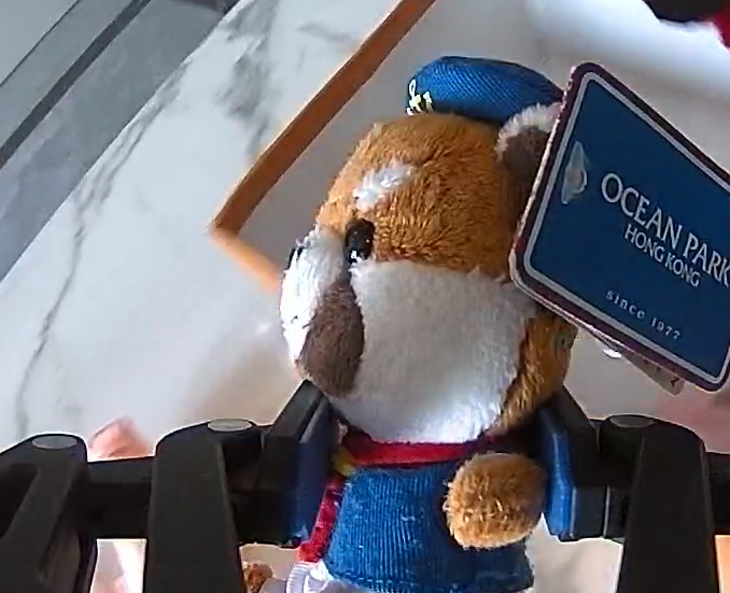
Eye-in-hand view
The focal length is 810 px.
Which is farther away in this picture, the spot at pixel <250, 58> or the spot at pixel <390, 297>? That's the spot at pixel <250, 58>.
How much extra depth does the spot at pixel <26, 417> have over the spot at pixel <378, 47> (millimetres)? The spot at pixel <26, 417> is 142 mm farther back.
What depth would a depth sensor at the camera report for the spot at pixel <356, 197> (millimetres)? I'd say 120 mm.
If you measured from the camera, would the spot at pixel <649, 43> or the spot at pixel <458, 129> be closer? The spot at pixel <458, 129> is nearer.
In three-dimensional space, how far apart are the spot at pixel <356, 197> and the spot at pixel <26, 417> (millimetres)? Roughly 439 mm.
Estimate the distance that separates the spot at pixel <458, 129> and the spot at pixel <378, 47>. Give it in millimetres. It's about 241 mm.
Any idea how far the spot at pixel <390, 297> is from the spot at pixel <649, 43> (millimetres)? Roughly 320 mm.
